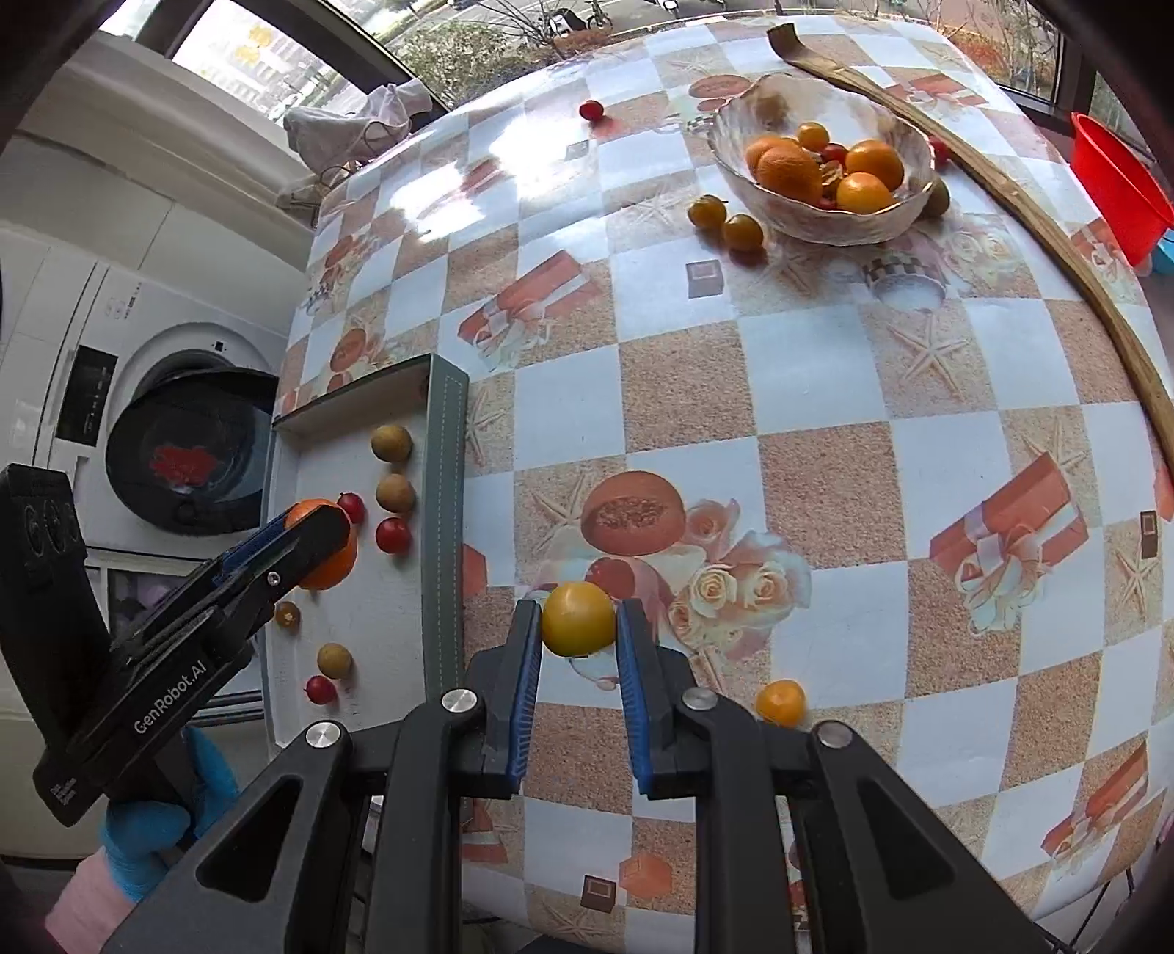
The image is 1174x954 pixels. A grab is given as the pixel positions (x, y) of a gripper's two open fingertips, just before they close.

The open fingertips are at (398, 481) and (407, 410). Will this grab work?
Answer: No

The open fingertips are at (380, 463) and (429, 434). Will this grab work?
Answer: Yes

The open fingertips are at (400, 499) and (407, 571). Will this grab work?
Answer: No

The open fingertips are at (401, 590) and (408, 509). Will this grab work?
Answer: No

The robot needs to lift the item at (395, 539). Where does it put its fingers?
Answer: [[379, 556], [433, 543]]

